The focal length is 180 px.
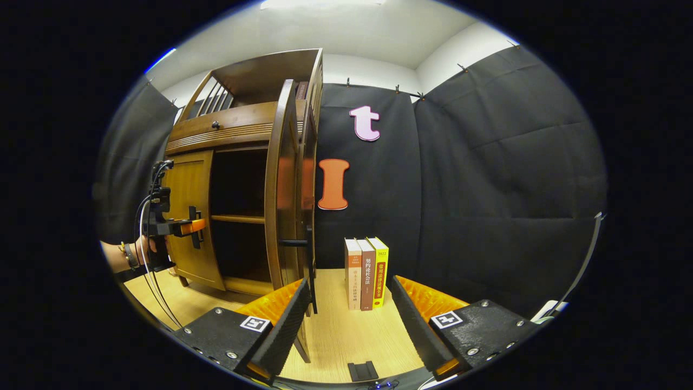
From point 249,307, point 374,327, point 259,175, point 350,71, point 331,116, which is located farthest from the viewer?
point 350,71

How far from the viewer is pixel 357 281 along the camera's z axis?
0.518 meters

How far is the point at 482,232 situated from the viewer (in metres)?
0.608

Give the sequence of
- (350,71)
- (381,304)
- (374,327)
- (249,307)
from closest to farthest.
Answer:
(249,307) → (374,327) → (381,304) → (350,71)

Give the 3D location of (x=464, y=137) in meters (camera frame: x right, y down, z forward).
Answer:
(0.625, -0.373, 0.724)

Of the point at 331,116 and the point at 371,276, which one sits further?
the point at 331,116

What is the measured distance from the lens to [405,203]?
1027 millimetres

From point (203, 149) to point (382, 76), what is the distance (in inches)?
81.73

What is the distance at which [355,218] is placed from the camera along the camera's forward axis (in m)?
1.002

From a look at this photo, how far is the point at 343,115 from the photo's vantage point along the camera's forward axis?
3.310ft

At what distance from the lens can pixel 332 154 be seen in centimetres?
99.3

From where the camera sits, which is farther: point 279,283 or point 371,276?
point 371,276

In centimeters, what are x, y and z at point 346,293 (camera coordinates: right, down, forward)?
(-0.7, 45.7, 64.3)

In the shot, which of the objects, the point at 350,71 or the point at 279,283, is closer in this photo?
the point at 279,283

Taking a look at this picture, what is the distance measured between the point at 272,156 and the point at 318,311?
24.38 inches

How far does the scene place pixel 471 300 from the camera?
0.546 metres

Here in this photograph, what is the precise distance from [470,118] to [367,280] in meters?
0.999

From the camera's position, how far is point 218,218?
421mm

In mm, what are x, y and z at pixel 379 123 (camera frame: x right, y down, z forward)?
(212, -569, 1035)

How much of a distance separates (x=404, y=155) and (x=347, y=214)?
56.1 centimetres

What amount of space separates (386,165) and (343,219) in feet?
1.475

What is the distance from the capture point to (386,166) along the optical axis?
1026 mm

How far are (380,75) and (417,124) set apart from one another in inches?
46.26
